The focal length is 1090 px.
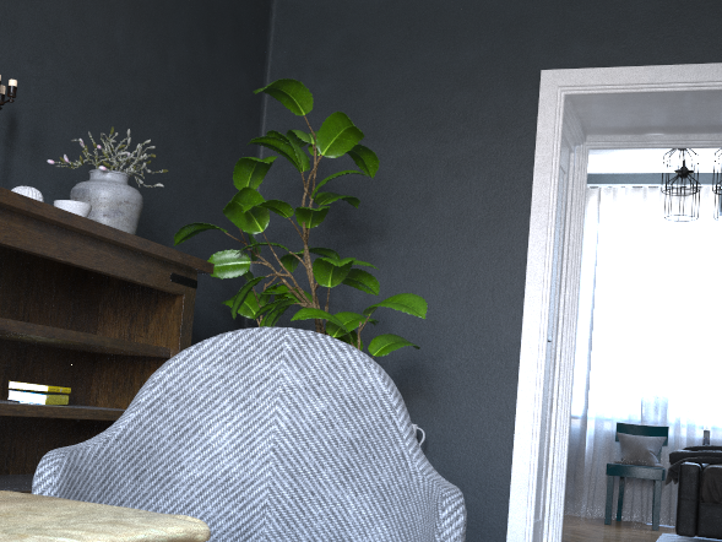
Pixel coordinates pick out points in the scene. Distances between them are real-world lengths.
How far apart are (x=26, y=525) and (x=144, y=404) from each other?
0.88 meters

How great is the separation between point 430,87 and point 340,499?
363 cm

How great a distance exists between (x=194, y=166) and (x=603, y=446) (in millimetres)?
5501

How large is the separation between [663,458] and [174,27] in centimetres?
599

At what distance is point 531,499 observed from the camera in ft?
15.6

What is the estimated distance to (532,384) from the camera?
4808 millimetres

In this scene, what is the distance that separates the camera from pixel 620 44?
195 inches

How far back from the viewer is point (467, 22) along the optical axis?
520cm

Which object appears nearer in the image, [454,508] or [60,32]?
[454,508]

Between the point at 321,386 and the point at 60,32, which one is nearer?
the point at 321,386

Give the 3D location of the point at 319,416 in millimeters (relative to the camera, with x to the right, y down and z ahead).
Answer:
(-72, 250, 1857)

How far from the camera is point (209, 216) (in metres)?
4.92

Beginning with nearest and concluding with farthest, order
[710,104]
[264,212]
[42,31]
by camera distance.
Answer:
[42,31] → [264,212] → [710,104]

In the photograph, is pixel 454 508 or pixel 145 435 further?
pixel 145 435

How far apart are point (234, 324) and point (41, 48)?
1907 mm

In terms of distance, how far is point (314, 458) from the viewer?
184cm

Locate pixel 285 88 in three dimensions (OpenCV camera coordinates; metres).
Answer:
(-0.29, -0.68, 4.14)

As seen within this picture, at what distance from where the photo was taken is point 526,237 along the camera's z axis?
4952mm

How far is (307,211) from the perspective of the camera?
404 cm

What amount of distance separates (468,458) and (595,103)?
1785 millimetres

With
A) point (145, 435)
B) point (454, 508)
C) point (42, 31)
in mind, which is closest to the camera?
point (454, 508)

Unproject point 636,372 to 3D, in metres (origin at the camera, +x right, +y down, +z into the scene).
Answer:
(2.26, 0.84, 9.10)

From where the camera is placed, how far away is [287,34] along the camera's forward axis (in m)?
5.48
